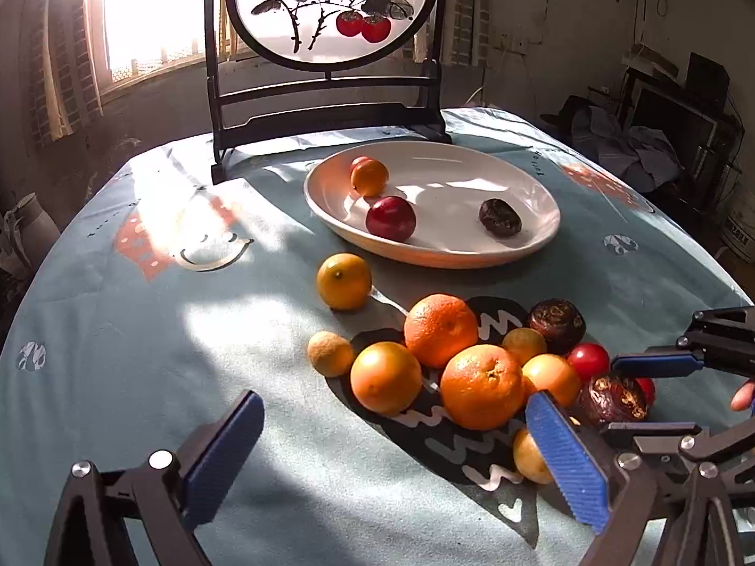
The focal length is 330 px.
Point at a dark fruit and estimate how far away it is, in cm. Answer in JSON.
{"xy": [499, 219], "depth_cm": 27.8}
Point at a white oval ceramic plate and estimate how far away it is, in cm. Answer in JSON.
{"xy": [445, 181], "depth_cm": 37.7}
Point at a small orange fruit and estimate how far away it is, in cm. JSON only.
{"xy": [481, 384], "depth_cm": 15.2}
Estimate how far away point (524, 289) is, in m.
0.253
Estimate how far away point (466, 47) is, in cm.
79.9
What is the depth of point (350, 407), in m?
0.176
